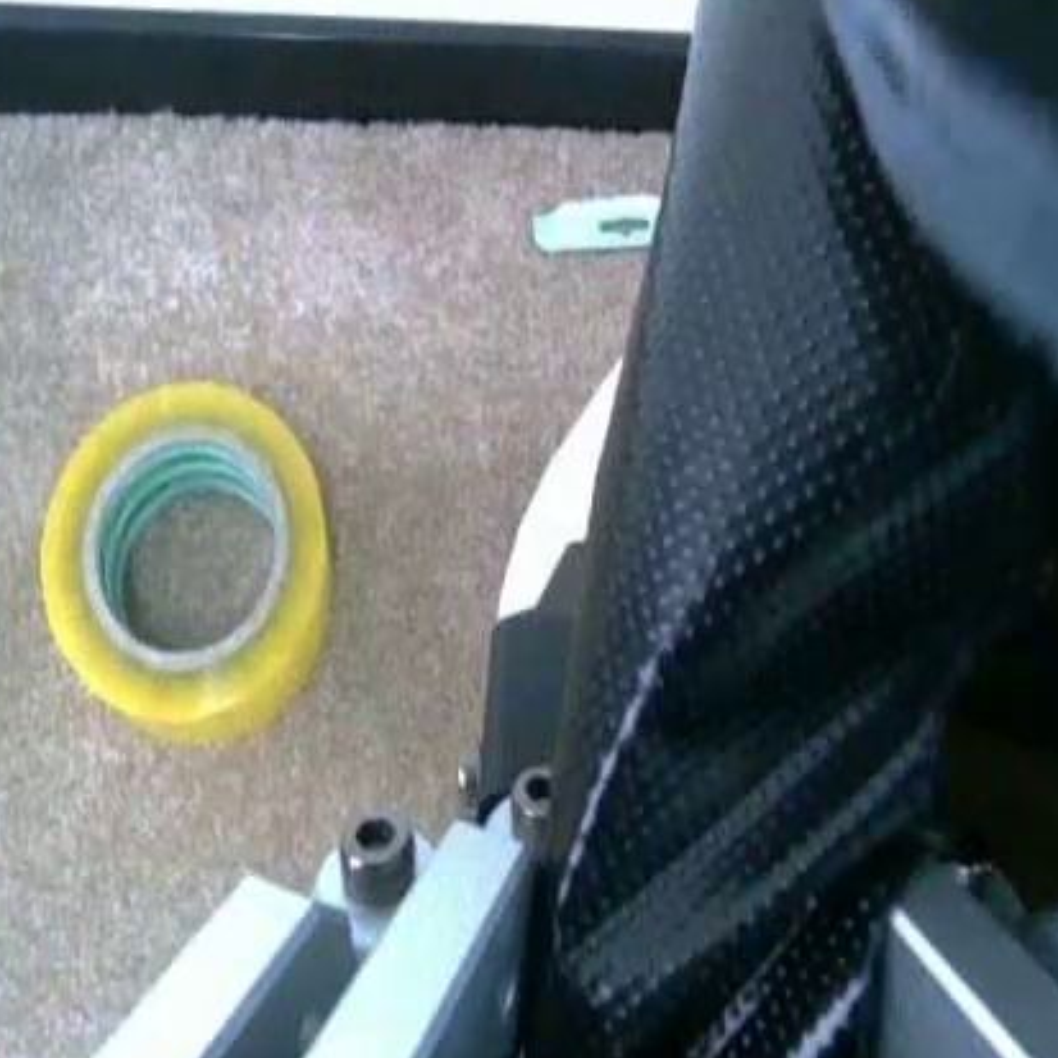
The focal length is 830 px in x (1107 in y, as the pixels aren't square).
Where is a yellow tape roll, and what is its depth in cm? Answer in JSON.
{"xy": [172, 441], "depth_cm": 37.7}
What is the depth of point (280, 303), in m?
0.447
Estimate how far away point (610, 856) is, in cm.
8.1
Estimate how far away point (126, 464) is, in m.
0.370
